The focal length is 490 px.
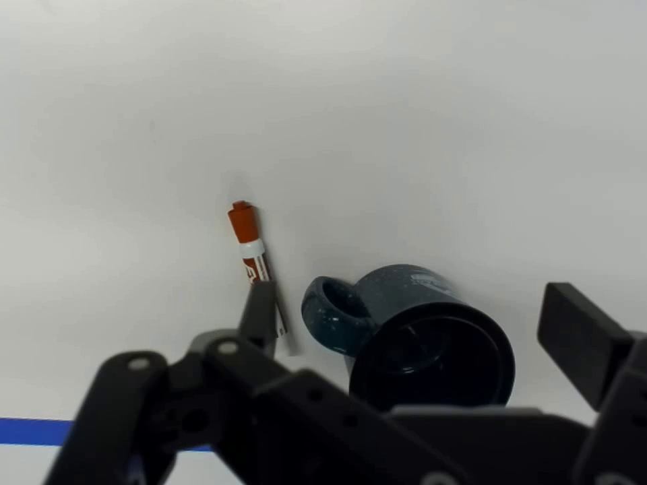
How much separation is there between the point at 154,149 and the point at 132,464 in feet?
0.899

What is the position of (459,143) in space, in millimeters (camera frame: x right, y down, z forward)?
(94, -68, 343)

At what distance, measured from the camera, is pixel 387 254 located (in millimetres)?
361

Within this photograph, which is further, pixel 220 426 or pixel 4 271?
pixel 4 271

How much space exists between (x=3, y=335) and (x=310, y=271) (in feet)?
0.739

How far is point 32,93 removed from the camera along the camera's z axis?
308 millimetres

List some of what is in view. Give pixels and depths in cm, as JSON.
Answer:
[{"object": "tabletop", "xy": [420, 148], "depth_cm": 34.1}]

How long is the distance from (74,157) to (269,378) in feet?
0.923

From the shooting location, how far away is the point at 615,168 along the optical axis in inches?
14.10

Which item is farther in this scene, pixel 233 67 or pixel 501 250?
pixel 501 250

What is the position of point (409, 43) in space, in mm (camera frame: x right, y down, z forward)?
(55, -129, 321)

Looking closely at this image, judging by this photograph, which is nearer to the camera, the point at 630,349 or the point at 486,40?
the point at 630,349

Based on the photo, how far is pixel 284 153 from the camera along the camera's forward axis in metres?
0.333

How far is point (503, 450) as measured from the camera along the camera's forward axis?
8.7cm

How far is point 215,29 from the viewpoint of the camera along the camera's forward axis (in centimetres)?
30.7

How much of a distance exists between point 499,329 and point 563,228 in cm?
12.5

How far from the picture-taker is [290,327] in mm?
371

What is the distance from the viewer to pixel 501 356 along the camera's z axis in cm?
29.1
